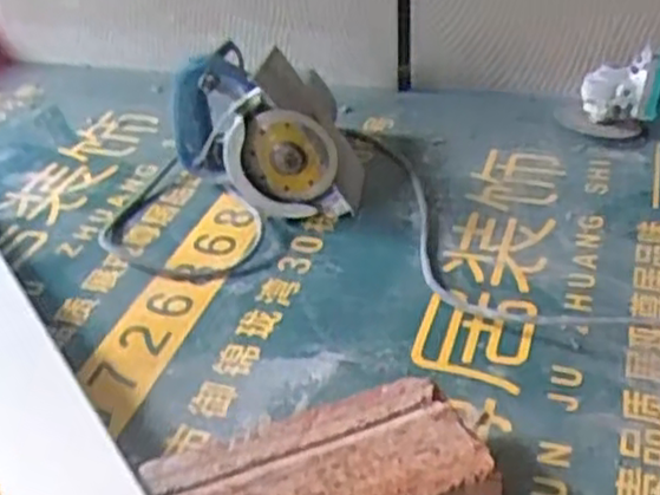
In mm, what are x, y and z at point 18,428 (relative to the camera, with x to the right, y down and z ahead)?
(-219, 127, 594)

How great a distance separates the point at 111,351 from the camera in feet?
2.325

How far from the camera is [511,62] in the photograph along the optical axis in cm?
107.5

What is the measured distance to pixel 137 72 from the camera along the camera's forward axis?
1.141 meters

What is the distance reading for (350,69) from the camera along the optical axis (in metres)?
1.094

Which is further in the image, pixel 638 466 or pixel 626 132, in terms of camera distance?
pixel 626 132

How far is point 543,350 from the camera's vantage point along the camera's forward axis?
2.244ft

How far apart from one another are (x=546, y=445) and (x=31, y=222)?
0.570 m

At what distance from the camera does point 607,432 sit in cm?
60.2

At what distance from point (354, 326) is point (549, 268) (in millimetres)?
196

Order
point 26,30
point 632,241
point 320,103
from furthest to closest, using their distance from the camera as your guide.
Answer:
1. point 26,30
2. point 320,103
3. point 632,241

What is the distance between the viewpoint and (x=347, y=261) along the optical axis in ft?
2.608

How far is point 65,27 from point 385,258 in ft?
2.130

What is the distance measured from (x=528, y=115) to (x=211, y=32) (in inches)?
16.71

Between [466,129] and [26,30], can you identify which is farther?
[26,30]

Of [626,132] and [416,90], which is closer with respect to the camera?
[626,132]

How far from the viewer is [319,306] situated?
29.31 inches

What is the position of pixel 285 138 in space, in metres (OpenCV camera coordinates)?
(-0.043, -0.104, 0.810)

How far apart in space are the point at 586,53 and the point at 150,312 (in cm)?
63.8

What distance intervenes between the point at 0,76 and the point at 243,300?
0.632m

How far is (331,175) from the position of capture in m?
0.829

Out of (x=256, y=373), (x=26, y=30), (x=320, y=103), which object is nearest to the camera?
(x=256, y=373)

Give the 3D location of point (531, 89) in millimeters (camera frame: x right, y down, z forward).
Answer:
(268, -210, 1111)
